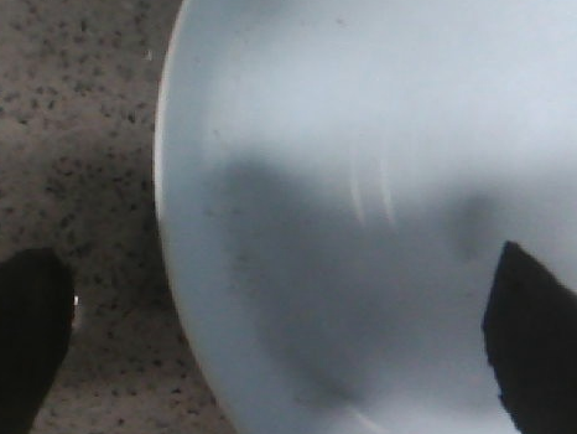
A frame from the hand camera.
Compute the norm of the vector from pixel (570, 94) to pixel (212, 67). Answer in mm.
80 mm
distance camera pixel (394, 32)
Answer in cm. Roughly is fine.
13 cm
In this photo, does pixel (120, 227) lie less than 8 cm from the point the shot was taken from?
Nope
